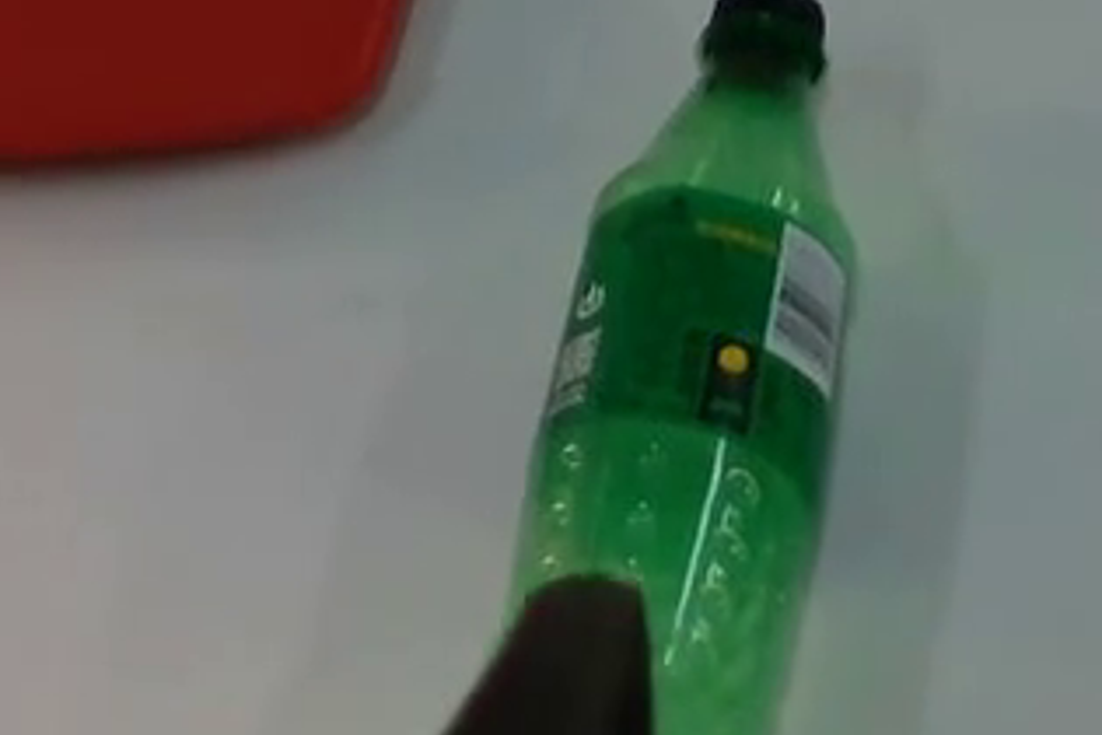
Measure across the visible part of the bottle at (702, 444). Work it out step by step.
Physical size ≈ 5.9 cm
Edges: (543, 423), (827, 462)
Size in pixels = √((827 - 543)² + (462 - 423)²) = 287 px
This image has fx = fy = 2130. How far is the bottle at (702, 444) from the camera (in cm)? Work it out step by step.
Depth = focal length · physical size / size in pixels = 2130 · 5.9 / 287 = 43.8 cm
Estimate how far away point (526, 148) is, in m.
0.549
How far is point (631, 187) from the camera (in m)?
0.463
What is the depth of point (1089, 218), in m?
0.522
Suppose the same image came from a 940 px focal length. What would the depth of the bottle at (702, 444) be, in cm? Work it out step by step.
Depth = focal length · physical size / size in pixels = 940 · 5.9 / 287 = 19.3 cm
